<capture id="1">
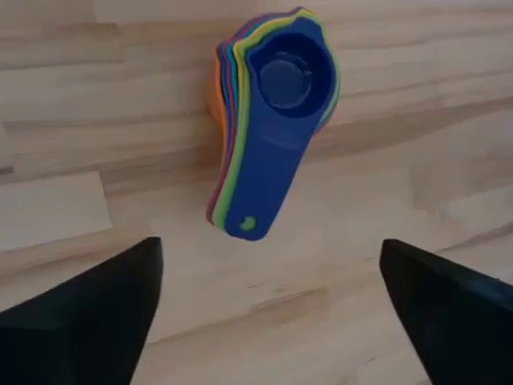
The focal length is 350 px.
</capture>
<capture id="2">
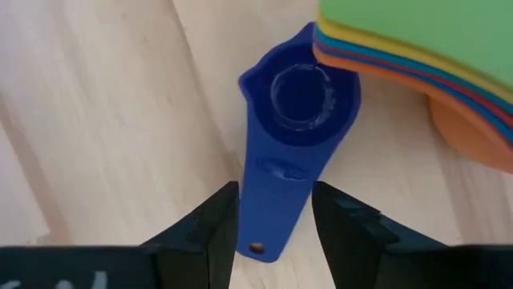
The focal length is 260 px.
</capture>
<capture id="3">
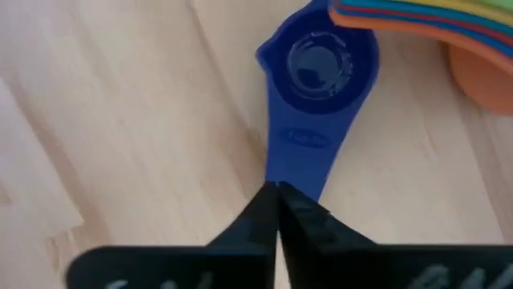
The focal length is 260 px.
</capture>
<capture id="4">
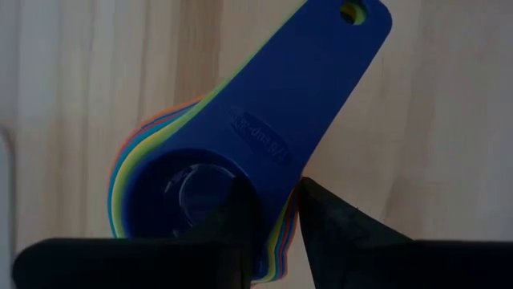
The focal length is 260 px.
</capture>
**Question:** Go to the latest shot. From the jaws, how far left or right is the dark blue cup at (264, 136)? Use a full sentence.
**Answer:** The horizontal offset in the image from the tool tip to the dark blue cup at (264, 136) is 0.8 centimetres left.

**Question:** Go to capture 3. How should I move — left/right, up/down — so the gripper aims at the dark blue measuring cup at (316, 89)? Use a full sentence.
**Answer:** Getting the TCP in line with the dark blue measuring cup at (316, 89) takes 2.1 centimetres right and 3.6 centimetres up.

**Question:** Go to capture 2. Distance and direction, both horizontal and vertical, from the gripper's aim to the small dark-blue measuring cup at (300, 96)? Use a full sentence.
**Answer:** The in-plane displacement between the gripper axis and the small dark-blue measuring cup at (300, 96) amounts to 1.2 centimetres right and 3.4 centimetres up.

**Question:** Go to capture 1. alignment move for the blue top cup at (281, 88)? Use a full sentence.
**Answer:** Aiming the tool tip at the blue top cup at (281, 88) without moving forward requires 1.1 centimetres right and 4.5 centimetres up.

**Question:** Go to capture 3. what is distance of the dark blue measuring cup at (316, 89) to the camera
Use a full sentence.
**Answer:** The distance from the camera to the dark blue measuring cup at (316, 89) is 13.2 centimetres.

